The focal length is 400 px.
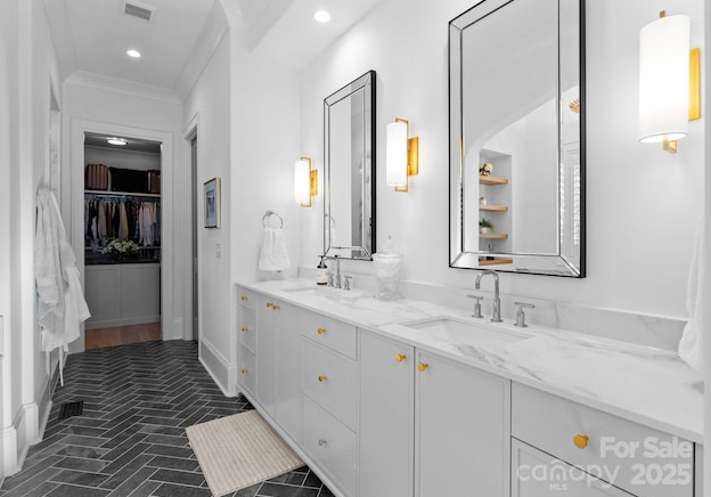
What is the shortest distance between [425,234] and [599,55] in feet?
3.67

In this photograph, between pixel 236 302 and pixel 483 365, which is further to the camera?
pixel 236 302

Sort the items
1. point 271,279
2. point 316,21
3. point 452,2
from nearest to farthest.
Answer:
point 452,2, point 316,21, point 271,279

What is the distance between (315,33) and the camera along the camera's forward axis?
2942mm

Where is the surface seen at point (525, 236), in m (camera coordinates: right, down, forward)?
(0.74, -0.05, 1.74)

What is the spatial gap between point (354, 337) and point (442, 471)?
62 centimetres

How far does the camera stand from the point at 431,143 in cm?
219

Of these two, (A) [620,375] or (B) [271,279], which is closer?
(A) [620,375]

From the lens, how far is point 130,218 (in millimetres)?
5980

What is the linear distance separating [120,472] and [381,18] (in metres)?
3.06

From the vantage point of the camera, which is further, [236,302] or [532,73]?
[236,302]

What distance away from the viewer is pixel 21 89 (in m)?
2.31

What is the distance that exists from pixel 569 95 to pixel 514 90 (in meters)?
0.27

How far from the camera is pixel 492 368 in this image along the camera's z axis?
1118mm

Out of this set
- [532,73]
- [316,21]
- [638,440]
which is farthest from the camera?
[316,21]

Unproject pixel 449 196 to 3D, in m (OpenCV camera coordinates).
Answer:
(0.49, -0.27, 2.06)

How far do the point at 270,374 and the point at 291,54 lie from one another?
2491mm

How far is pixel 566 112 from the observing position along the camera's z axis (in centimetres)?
156

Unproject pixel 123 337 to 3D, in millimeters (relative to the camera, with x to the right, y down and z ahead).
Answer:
(-2876, 1110, 4901)

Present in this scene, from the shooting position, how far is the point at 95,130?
175 inches

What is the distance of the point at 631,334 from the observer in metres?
1.38

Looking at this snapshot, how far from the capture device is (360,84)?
270 cm

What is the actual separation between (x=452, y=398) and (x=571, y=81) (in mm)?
1270
